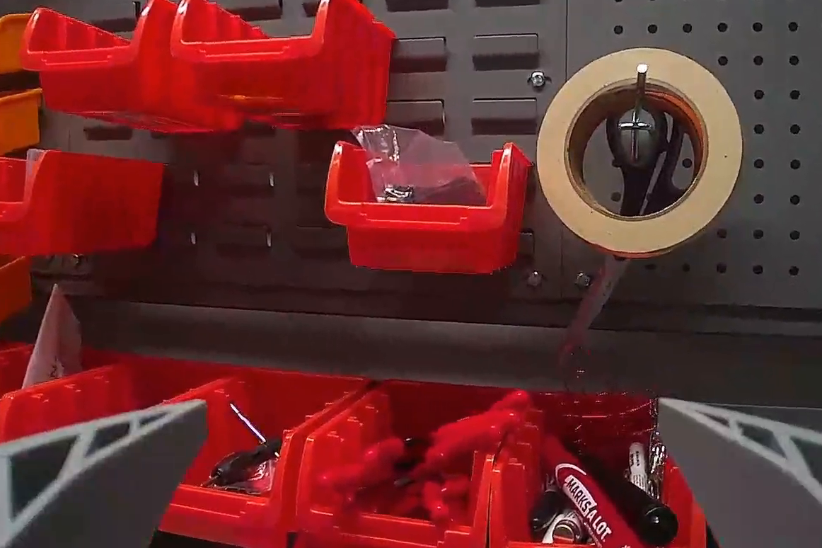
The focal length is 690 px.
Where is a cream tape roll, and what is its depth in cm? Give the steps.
Pixel: (559, 157)
Edges: (557, 217), (721, 85)
Apparent span = √((721 - 557)² + (217 - 85)²) = 211 px
Actual span ≈ 11.5 cm
Distance from the camera = focal length · actual span / apparent span = 690 · 11.5 / 211 = 37.6 cm
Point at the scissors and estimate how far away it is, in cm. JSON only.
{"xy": [640, 138], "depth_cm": 45.0}
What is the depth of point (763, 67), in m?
0.49
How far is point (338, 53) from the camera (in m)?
0.43
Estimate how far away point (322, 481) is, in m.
0.36
